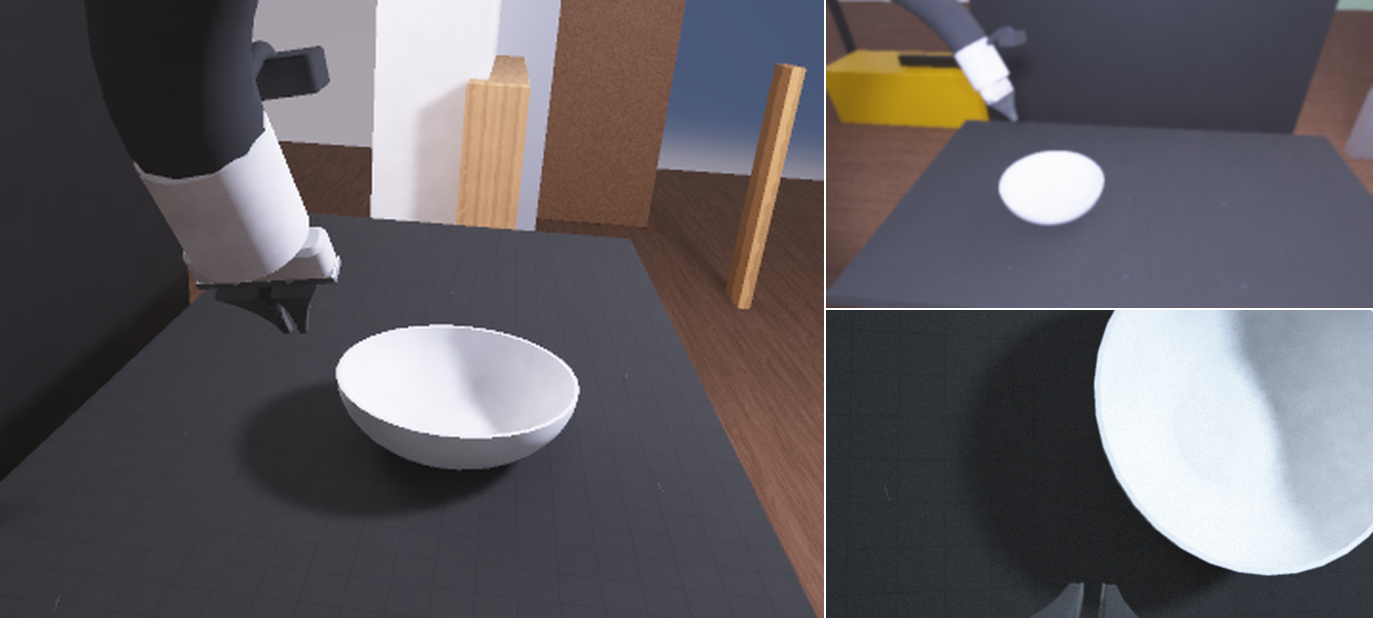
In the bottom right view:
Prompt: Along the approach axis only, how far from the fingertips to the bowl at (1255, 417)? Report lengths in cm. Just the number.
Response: 17.8

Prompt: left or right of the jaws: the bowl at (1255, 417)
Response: right

